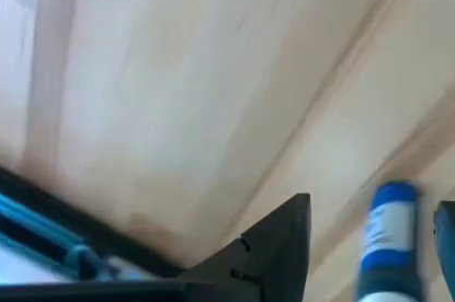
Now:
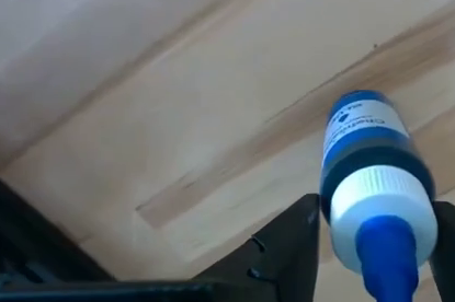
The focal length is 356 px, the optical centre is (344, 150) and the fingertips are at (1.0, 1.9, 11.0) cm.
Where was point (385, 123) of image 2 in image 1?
[392, 240]
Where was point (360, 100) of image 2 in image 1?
[385, 202]
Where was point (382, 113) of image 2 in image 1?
[395, 224]
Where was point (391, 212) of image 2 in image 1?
out of view
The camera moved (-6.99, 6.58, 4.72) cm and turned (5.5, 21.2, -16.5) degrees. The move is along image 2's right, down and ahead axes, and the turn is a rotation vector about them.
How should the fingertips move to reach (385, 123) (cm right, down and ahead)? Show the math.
Same point in image 1: (392, 240)
Lens distortion: small
With the camera's turn undone = (392, 240) rotated by (-5.5, -21.2, 16.5) degrees = (224, 272)
Disparity in x = 224 - 385 = -161 px
Pixels from centre = 224 - 344 = -120 px
Depth = (focal length * move right - pixels from centre * move ahead) / disparity = (356 * (-6.99) - (-120) * 4.72) / (-161) = (-2488.44 - (-566.4)) / (-161) = -1922.04 / (-161) = 11.9 cm
Right of the camera = (x - centre x) * depth / focal length = (385 - 344) * 11.9 / 356 = 1.4 cm
Down from the camera = (y - centre y) * depth / focal length = (123 - 150) * 11.9 / 356 = -0.9 cm
From the fingertips = (right, down, depth) - fingertips = (1.4, -0.9, 11.9) - (1.0, 1.9, 11.0) = (0.4, -2.8, 0.9) cm
Is that point where the fingertips would close? no
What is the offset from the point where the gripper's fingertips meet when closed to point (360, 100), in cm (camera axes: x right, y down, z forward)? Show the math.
Same point in image 1: (385, 202)
Lens distortion: small
With the camera's turn undone = (385, 202) rotated by (-5.5, -21.2, 16.5) degrees = (229, 230)
Disparity in x = 229 - 360 = -131 px
Pixels from centre = 229 - 344 = -115 px
Depth = (focal length * move right - pixels from centre * move ahead) / disparity = (356 * (-6.99) - (-115) * 4.72) / (-131) = (-2488.44 - (-542.8)) / (-131) = -1945.64 / (-131) = 14.9 cm
Right of the camera = (x - centre x) * depth / focal length = (360 - 344) * 14.9 / 356 = 0.7 cm
Down from the camera = (y - centre y) * depth / focal length = (100 - 150) * 14.9 / 356 = -2.1 cm
From the fingertips = (right, down, depth) - fingertips = (0.7, -2.1, 14.9) - (1.0, 1.9, 11.0) = (-0.3, -4.0, 3.9) cm
Is that point where the fingertips would close? no
